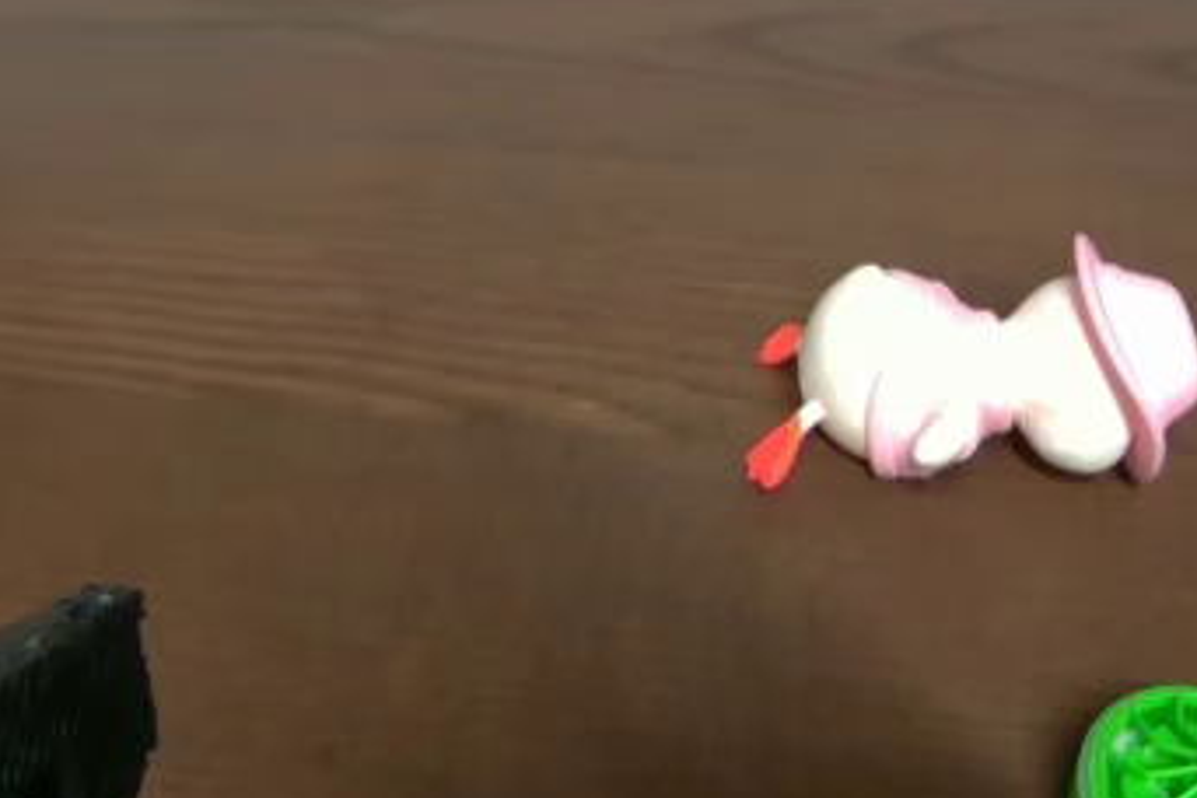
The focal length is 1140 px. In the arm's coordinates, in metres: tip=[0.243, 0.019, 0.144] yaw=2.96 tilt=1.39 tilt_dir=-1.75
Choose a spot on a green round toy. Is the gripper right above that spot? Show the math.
Green round toy: at (1163, 792)
Where the gripper would land: below the picture
Gap right in the picture ≈ 0.098 m
Gap up in the picture ≈ 0.058 m
Picture right, in the arm's axes = (cos(yaw), sin(yaw)) = (cos(2.96), sin(2.96)) = (-0.984, 0.181)
Picture up, in the arm's axes = (-sin(yaw), cos(yaw)) = (-0.181, -0.984)
Move = gap right × picture right + gap up × picture up = 0.098 × (-0.984, 0.181) + 0.058 × (-0.181, -0.984) = (-0.107, -0.039) m
Goal = tip + move = (0.243, 0.019) + (-0.107, -0.039) = (0.136, -0.020) m
Length of the move = √((-0.107)² + (-0.039)²) = 0.114 m
Lined up (within 0.02 m)? 0.114 ≥ 0.02, so no
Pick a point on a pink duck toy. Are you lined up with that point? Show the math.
Pink duck toy: at (929, 372)
Where the gripper would land: below the picture
Gap right in the picture ≈ 0.068 m
Gap up in the picture ≈ 0.164 m
Picture right, in the arm's axes = (cos(yaw), sin(yaw)) = (cos(2.96), sin(2.96)) = (-0.984, 0.181)
Picture up, in the arm's axes = (-sin(yaw), cos(yaw)) = (-0.181, -0.984)
Move = gap right × picture right + gap up × picture up = 0.068 × (-0.984, 0.181) + 0.164 × (-0.181, -0.984) = (-0.097, -0.149) m
Goal = tip + move = (0.243, 0.019) + (-0.097, -0.149) = (0.146, -0.130) m
Length of the move = √((-0.097)² + (-0.149)²) = 0.178 m
Lined up (within 0.02 m)? 0.178 ≥ 0.02, so no
